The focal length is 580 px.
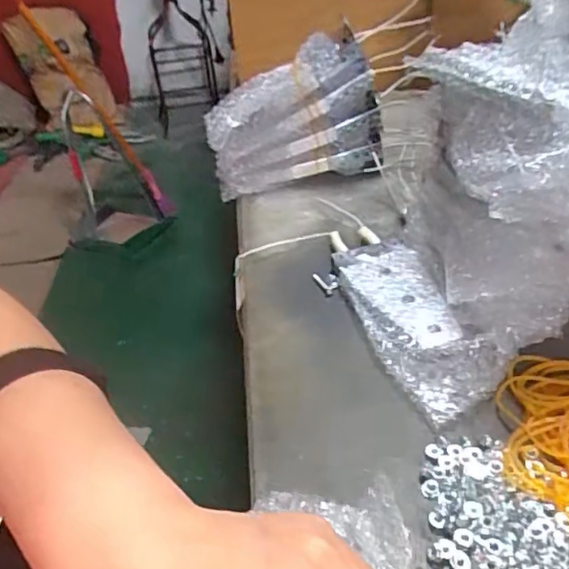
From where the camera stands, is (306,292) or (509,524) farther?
(306,292)

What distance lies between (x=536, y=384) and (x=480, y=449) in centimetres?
6.0

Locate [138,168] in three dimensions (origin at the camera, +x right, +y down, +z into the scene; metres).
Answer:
(-0.532, -0.423, 2.166)

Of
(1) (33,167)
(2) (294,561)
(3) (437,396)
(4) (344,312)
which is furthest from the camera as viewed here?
(1) (33,167)

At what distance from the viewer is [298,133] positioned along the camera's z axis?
0.56m

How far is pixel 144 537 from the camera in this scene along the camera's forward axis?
0.638 feet

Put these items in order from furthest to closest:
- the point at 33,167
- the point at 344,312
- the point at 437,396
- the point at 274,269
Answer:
the point at 33,167 > the point at 274,269 > the point at 344,312 > the point at 437,396

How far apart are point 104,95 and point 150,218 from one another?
0.81m

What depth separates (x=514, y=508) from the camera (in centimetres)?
26.7

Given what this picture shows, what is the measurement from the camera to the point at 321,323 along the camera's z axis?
1.321ft

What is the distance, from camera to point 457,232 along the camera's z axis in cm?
38.9

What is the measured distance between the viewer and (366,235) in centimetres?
47.7

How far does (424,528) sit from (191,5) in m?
2.55

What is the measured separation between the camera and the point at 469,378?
1.053 ft

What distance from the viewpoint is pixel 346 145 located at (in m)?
0.57

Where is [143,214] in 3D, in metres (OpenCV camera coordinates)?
(-0.518, -0.257, 2.172)

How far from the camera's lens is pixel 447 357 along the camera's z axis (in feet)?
1.11

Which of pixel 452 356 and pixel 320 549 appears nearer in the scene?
pixel 320 549

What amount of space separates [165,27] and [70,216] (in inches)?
42.09

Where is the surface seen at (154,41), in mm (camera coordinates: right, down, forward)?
(-577, -1082, 2674)

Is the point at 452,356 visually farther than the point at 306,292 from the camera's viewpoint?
No

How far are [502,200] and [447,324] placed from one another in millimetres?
81

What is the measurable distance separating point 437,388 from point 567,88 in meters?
0.17
